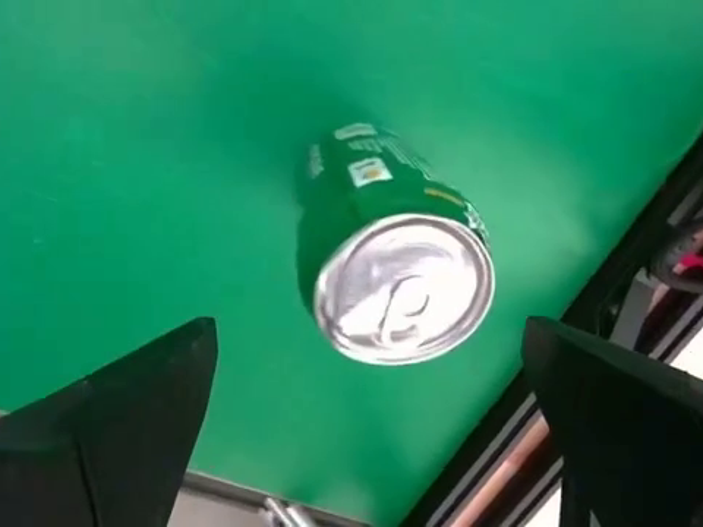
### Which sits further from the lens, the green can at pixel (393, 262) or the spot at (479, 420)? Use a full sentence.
Depth comparison of the spot at (479, 420) and the green can at pixel (393, 262): the farther is the spot at (479, 420).

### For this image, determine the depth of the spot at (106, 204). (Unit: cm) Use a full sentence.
From the viewpoint of this photo, the spot at (106, 204) is 25.0 cm away.

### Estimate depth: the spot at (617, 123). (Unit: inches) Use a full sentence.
Looking through the camera, the spot at (617, 123) is about 10.3 in away.

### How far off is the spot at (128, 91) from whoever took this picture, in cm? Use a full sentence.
Relative to the camera, the spot at (128, 91) sits at a depth of 22.8 cm.

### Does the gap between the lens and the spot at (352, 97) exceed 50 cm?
No.

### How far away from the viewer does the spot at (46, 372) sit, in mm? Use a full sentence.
The spot at (46, 372) has a depth from the camera of 289 mm.

